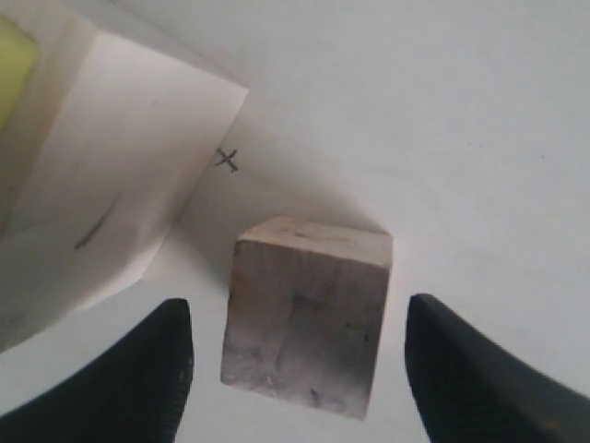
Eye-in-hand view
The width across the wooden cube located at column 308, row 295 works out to 3.8 cm.
